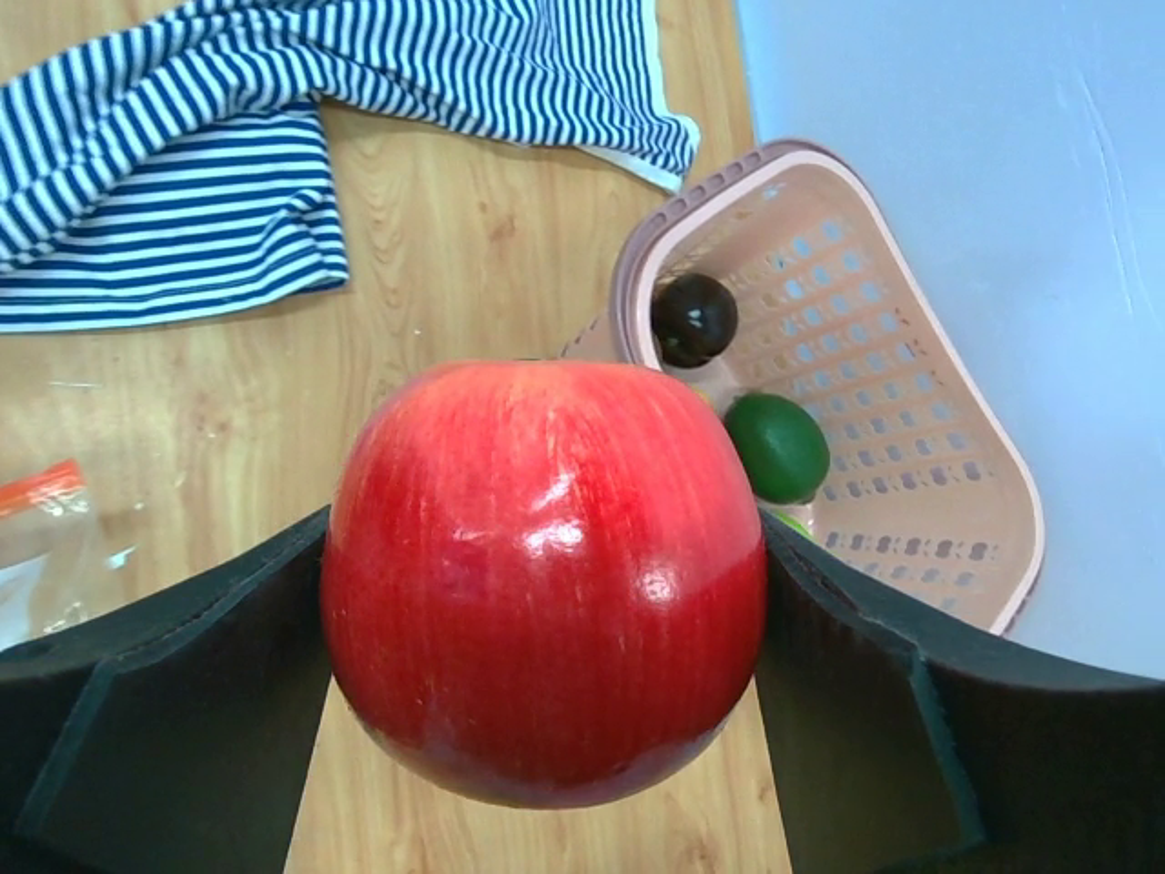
Tell me which of the apple located at (x=543, y=578) and the pink basket located at (x=929, y=499) is more distant from the lens. the pink basket
teleop here, will the apple located at (x=543, y=578) fit between the pads at 30 mm open? no
